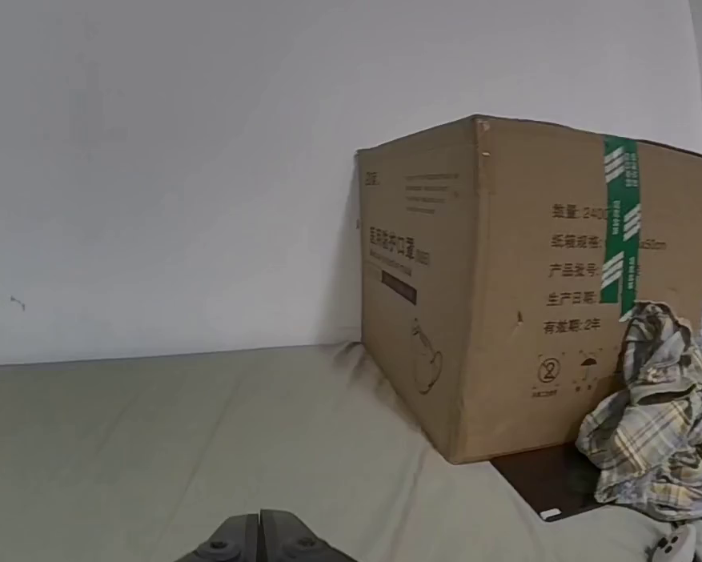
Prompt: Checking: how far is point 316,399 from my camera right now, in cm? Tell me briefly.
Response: Point 316,399 has a depth from the camera of 86.0 cm.

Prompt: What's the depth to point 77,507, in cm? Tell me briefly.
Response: In camera coordinates, point 77,507 has a depth of 47.9 cm.

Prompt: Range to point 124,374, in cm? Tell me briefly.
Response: Relative to the camera, point 124,374 sits at a depth of 93.9 cm.

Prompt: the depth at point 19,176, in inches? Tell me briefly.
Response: Point 19,176 lies at roughly 36.1 in from the camera.

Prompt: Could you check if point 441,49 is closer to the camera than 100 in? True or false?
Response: True.

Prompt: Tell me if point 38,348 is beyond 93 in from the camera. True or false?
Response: False.

